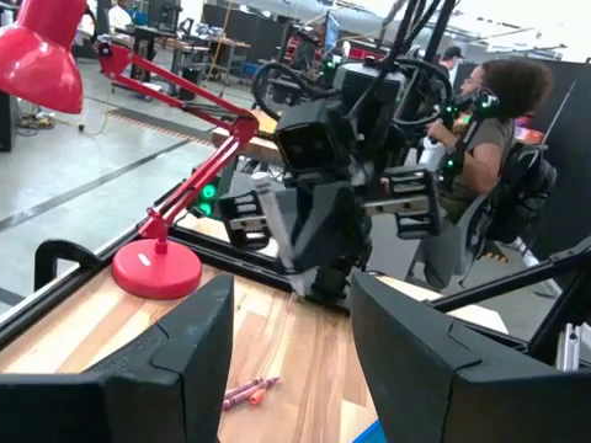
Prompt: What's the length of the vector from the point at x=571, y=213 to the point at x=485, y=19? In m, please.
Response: Approx. 2.25 metres

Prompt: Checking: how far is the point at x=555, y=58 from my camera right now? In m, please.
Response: Approx. 4.12 metres

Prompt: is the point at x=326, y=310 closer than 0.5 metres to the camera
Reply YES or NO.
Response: NO

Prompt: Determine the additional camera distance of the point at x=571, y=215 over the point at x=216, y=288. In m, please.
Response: Approx. 3.28 metres

